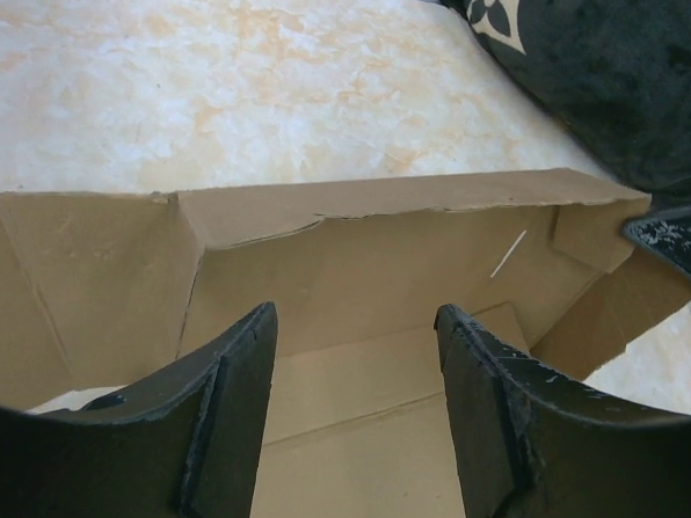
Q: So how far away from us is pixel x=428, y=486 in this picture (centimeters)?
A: Approximately 36.3 cm.
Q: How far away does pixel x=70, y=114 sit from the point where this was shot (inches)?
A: 14.7 in or so.
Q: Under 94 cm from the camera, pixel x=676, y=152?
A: Yes
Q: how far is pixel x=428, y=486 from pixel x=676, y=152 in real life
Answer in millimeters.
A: That's roughly 438 mm.
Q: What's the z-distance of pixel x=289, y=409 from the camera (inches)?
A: Looks like 13.7 in.
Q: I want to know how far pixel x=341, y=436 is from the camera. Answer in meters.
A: Looks like 0.355 m.
